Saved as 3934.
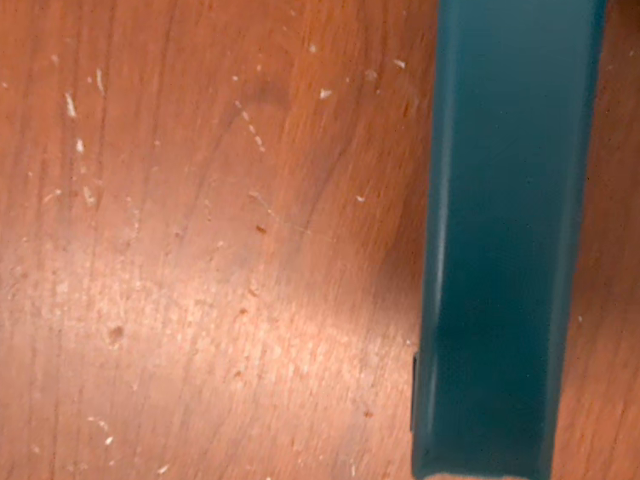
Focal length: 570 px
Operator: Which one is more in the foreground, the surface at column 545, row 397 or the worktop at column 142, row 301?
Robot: surface at column 545, row 397
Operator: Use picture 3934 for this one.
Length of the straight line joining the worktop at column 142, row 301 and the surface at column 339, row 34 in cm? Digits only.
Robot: 7.6
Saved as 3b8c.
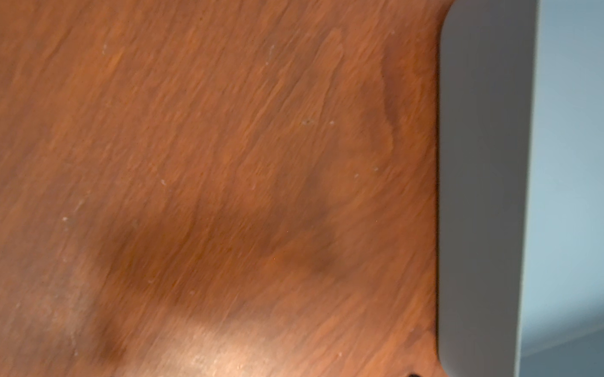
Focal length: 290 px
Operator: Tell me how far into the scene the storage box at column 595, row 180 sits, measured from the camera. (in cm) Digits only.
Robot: 17.4
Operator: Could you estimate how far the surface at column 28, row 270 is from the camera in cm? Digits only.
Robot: 8.3
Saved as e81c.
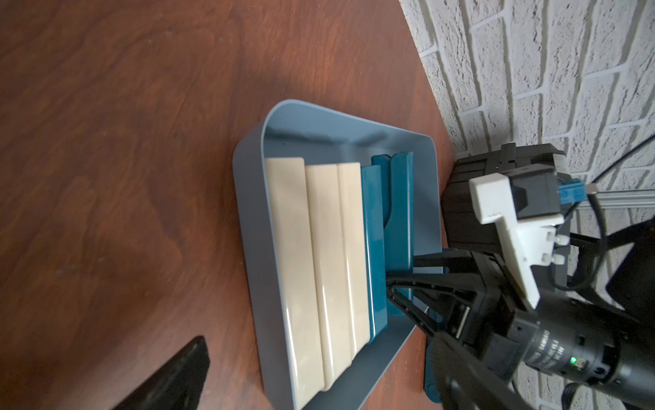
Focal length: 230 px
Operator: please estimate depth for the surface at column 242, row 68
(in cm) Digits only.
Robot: 14.1
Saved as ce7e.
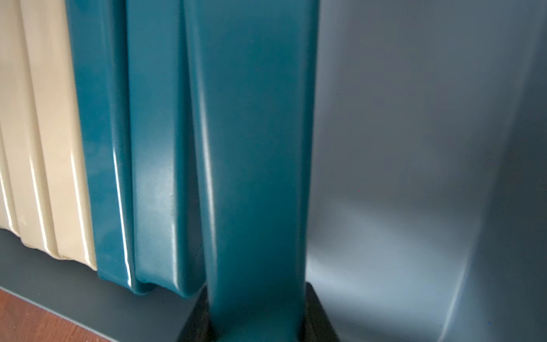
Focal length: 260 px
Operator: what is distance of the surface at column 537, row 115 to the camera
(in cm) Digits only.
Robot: 9.9
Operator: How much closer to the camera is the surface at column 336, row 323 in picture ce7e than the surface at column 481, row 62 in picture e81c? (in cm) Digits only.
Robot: 27.2
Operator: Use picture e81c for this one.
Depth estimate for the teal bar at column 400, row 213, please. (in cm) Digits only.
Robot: 22.8
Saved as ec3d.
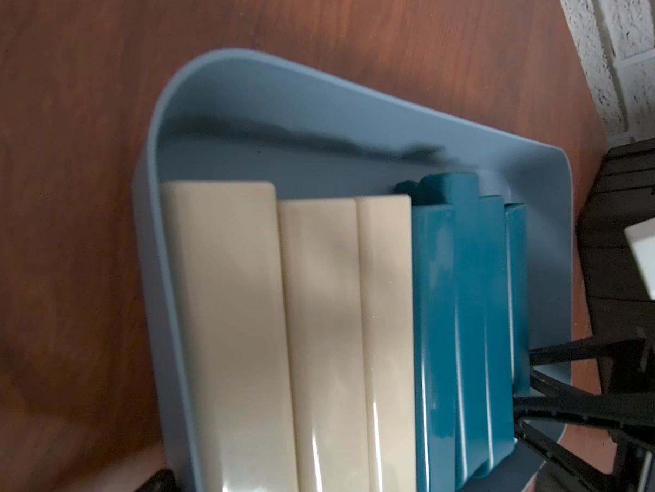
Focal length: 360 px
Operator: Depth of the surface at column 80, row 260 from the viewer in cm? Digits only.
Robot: 10.0
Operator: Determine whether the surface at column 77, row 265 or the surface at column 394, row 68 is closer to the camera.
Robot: surface at column 77, row 265
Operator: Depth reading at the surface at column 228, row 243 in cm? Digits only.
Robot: 8.8
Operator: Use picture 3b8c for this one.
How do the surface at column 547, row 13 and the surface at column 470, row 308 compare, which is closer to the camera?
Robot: surface at column 470, row 308
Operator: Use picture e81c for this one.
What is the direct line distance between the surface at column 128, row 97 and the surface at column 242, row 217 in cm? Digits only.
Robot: 7.1
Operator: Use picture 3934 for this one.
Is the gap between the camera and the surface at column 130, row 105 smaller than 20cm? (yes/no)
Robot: Yes.
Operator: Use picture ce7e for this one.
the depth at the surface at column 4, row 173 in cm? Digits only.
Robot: 14.1
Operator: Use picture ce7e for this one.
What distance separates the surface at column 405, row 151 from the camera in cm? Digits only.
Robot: 11.5
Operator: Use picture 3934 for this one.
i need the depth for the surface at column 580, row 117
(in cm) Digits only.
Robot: 8.5
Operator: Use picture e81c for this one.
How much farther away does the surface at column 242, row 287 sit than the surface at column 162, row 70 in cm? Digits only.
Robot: 2.7
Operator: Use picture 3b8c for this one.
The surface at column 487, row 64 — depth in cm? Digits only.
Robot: 11.1
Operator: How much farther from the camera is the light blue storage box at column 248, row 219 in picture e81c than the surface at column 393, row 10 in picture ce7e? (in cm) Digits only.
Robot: 2.0
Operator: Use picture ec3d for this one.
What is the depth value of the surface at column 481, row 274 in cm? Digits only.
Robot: 17.1
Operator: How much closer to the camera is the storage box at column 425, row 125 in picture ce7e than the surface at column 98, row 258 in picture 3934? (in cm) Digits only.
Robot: 4.0
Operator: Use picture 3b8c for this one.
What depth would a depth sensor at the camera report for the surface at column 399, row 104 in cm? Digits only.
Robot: 13.0
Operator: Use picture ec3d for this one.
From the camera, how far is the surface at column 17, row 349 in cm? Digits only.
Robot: 9.2
